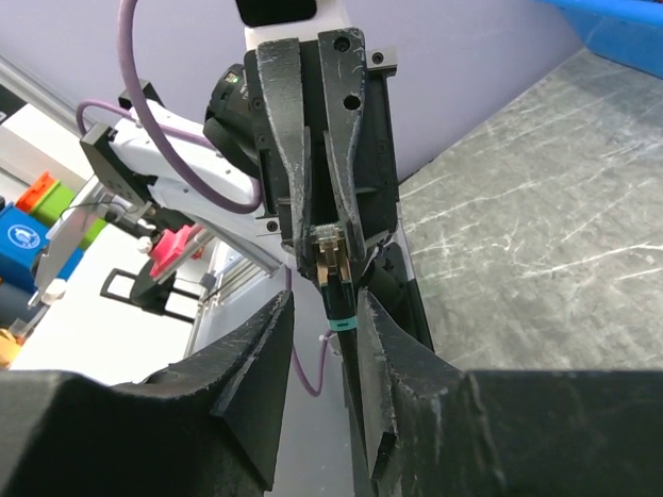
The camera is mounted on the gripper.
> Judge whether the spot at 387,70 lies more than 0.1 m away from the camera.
Yes
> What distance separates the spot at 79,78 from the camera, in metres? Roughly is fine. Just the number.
0.62
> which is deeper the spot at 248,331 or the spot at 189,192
spot at 189,192
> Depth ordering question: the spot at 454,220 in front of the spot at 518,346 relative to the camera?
No
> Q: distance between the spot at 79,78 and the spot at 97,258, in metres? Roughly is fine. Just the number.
2.20
